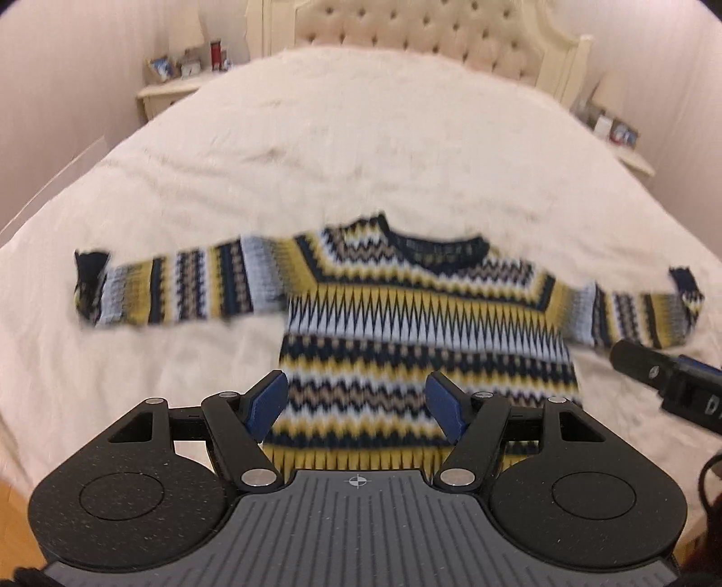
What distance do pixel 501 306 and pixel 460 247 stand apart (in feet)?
0.43

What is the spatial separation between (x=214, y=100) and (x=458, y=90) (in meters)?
0.93

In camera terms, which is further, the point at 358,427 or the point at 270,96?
the point at 270,96

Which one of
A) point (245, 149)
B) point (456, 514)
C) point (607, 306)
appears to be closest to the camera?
point (456, 514)

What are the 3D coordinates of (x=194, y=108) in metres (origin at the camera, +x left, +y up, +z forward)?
(0.512, 0.619, 0.833)

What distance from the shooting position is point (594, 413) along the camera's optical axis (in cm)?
38.8

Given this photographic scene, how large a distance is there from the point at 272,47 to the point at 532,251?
1688mm

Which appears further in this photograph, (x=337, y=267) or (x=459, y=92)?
(x=459, y=92)

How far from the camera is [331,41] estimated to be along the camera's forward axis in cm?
132.1

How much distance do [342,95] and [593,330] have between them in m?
1.00

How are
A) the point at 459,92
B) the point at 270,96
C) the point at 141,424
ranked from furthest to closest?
the point at 459,92 → the point at 270,96 → the point at 141,424

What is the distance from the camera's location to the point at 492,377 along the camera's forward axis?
1.341 ft

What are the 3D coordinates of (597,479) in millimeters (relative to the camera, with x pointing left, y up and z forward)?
(-52, -37, 51)

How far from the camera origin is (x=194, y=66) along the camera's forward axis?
4.346 feet

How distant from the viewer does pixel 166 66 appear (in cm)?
127.1

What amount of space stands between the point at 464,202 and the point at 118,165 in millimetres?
811

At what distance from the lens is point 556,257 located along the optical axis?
572 mm

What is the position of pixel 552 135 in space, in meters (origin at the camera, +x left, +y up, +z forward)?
(-0.737, 0.642, 0.995)

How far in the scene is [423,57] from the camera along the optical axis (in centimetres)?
125.1

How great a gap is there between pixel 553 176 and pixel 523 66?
103.5 cm

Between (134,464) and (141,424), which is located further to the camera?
(141,424)

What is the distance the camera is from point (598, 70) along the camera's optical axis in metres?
1.13

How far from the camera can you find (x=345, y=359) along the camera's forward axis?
1.350ft
